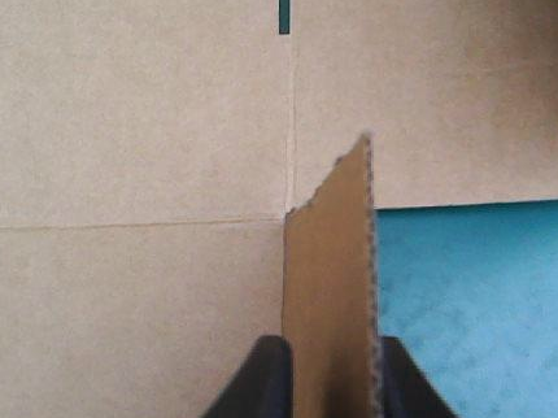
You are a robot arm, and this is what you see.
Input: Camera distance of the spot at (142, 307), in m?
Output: Maybe 0.185 meters.
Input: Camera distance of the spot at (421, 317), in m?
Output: Maybe 0.177 meters.
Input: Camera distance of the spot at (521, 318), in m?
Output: Maybe 0.175 meters.
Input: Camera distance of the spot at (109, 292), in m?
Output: Maybe 0.187 meters.
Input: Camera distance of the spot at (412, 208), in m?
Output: Maybe 0.187 meters.
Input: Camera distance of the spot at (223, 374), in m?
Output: Maybe 0.177 meters.
